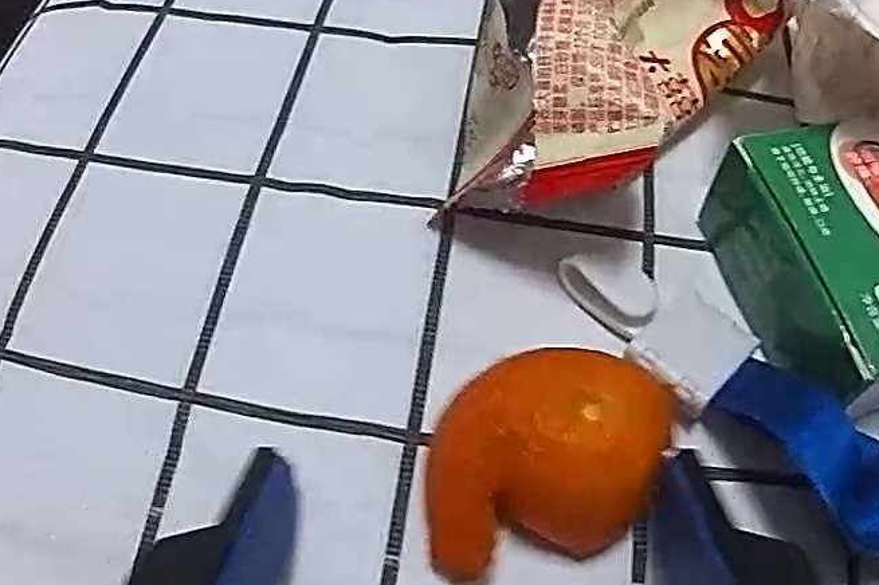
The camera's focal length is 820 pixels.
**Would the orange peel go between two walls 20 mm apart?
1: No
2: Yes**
1

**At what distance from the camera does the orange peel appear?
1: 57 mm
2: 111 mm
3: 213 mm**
2

